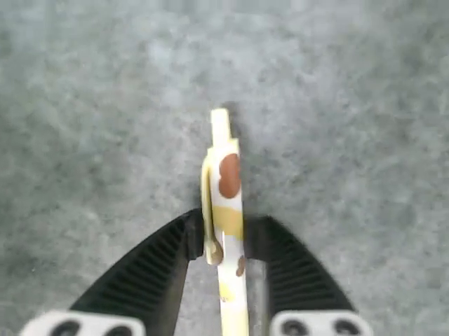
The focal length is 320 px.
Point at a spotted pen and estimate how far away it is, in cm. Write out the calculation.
Position in the image: (226, 178)
Edge pixels: (205, 223), (242, 221)
Size in pixels = sqrt((242 - 205)^2 + (223 - 221)^2) = 37 px
Actual size ≈ 1.4 cm
Distance from the camera = focal length * actual size / size in pixels = 320 * 1.4 / 37 = 12.1 cm
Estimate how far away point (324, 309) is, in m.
0.081
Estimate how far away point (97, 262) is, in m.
0.129
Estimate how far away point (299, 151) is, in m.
0.117
